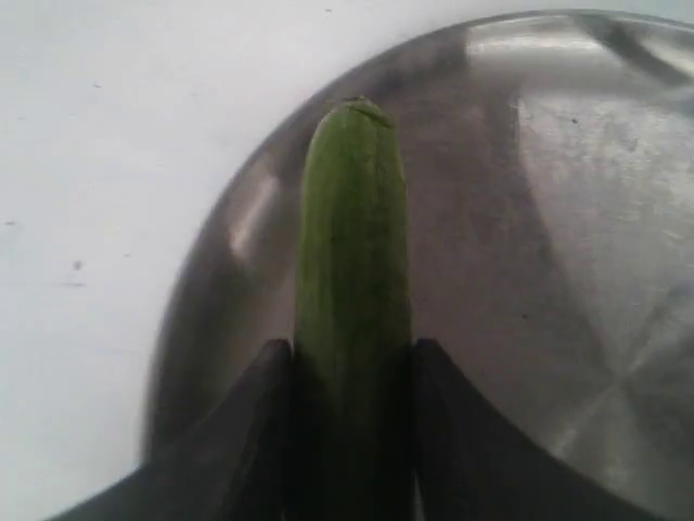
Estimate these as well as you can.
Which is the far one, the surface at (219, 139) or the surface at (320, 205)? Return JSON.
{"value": "surface at (219, 139)"}
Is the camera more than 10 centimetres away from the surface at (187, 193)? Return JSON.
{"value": true}
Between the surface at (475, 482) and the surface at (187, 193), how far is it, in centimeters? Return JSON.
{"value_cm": 13.9}
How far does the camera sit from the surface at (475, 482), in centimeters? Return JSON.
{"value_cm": 6.7}
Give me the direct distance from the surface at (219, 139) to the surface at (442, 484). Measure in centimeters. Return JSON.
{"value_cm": 14.1}
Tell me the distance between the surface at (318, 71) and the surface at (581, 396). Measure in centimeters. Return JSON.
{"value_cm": 14.1}
